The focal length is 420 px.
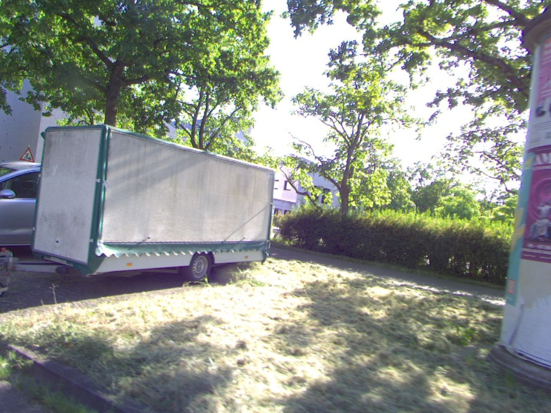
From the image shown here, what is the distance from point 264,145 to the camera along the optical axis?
19.6m

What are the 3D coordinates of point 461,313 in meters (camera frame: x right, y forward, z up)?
(3.30, 7.56, -1.83)

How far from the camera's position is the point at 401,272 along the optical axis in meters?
14.5

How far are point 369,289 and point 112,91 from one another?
9.90 meters

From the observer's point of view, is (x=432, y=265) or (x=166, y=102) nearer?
(x=432, y=265)

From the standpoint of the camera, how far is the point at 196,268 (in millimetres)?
7345

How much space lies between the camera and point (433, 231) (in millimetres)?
15165

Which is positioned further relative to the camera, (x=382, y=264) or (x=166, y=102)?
(x=166, y=102)

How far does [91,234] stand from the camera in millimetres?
5467

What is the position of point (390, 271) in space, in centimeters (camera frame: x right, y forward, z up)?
(385, 1422, -212)

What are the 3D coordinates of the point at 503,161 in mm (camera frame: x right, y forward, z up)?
(7439, 13953, 1401)

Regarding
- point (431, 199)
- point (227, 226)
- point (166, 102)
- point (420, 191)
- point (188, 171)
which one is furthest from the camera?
point (420, 191)

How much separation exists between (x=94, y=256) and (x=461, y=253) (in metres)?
12.8

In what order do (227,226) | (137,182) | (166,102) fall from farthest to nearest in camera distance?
(166,102), (227,226), (137,182)

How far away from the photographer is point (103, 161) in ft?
18.1

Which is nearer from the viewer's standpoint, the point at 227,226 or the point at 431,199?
the point at 227,226

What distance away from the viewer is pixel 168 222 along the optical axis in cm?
660

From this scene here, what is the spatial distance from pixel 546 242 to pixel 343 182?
12450 mm

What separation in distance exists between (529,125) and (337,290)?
4.42 metres

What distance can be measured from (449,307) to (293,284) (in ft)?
9.90

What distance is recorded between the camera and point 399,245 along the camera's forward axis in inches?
622

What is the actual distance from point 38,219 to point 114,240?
143 cm

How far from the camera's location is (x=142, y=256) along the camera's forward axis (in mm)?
6167
